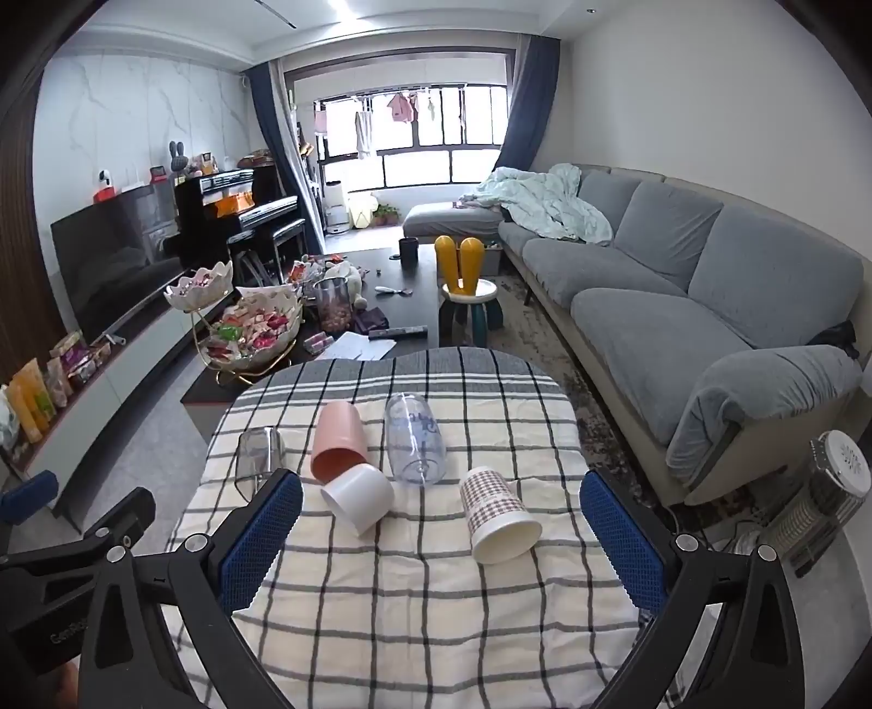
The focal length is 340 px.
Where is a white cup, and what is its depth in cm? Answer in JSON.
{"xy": [358, 496], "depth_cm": 33.1}
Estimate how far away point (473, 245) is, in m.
1.319
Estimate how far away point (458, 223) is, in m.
2.349
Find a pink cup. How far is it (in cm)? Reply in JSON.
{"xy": [340, 442], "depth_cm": 37.8}
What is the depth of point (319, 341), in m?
0.878
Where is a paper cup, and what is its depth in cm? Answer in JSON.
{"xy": [504, 530], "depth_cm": 28.7}
